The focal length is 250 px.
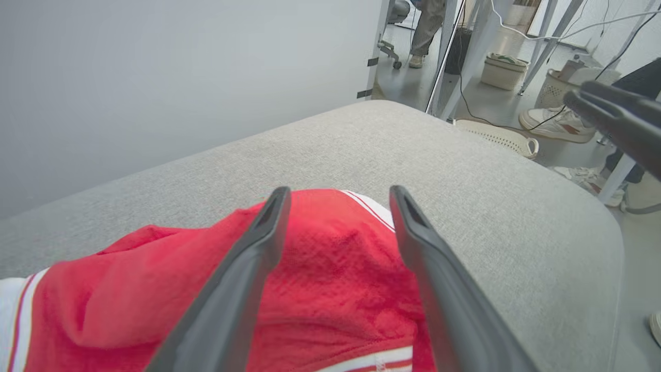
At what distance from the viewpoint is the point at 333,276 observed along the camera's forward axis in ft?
0.49

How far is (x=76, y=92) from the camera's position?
383 mm

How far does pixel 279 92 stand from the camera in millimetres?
593

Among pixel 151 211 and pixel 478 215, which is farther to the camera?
pixel 478 215

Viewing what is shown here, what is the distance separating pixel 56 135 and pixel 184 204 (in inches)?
13.61

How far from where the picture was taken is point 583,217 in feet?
1.17

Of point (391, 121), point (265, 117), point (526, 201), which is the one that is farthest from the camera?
point (265, 117)

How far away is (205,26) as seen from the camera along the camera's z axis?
1.418ft

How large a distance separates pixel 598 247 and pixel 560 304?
15.5cm

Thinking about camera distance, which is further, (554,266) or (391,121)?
(391,121)

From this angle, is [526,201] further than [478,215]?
Yes

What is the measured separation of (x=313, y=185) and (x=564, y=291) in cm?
29.0

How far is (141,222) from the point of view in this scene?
23.7 cm

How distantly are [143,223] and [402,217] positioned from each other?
0.26 meters

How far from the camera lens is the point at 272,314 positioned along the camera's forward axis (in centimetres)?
13.7

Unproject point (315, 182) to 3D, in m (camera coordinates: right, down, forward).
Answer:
(-0.018, 0.006, 0.316)

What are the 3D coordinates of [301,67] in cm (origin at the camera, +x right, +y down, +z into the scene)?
(-6.6, -25.8, 58.8)

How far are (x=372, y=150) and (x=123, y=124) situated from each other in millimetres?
449

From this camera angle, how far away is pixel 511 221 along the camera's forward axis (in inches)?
12.40

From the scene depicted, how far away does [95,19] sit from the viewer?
348mm

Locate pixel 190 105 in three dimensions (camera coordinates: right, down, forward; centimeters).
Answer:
(-27.6, -14.4, 49.6)

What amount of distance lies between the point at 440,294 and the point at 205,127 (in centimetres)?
57.8

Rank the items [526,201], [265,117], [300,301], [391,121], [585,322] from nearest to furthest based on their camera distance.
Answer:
[300,301] < [585,322] < [526,201] < [391,121] < [265,117]
